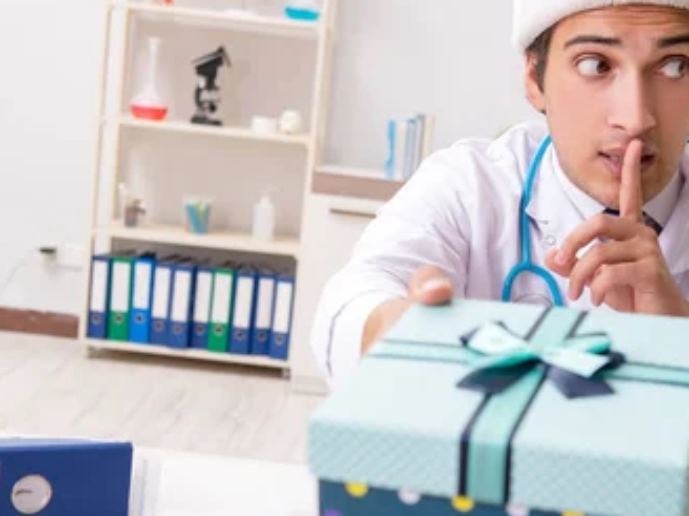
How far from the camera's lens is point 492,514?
47cm

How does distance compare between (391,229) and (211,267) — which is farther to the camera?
(211,267)

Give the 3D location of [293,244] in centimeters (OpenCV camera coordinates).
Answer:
(-19, -5, 439)

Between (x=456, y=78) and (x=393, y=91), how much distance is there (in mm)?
246

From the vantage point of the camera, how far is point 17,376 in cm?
409

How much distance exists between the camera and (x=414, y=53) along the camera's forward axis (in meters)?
4.49

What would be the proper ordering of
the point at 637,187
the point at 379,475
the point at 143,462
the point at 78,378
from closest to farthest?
the point at 379,475, the point at 637,187, the point at 143,462, the point at 78,378

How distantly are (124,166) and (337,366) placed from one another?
3.88m

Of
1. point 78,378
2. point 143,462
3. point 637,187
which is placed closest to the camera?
point 637,187

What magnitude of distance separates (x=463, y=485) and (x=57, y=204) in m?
4.44

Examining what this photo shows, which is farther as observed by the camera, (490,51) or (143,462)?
(490,51)

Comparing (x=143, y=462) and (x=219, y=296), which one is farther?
(x=219, y=296)

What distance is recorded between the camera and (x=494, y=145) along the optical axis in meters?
1.57

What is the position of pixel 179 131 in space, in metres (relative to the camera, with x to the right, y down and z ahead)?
(-0.61, -0.48, 4.51)

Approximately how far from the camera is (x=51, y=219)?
4747 mm

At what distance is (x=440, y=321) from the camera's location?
22.6 inches

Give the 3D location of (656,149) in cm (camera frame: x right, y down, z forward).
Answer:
(31, -11, 117)

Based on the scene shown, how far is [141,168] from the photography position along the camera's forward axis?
4.70 meters

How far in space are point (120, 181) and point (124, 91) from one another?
0.36 meters

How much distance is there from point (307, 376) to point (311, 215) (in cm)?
58

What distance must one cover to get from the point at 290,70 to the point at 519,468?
4.20 meters

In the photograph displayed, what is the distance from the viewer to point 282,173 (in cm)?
466

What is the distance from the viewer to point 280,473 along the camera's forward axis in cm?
134
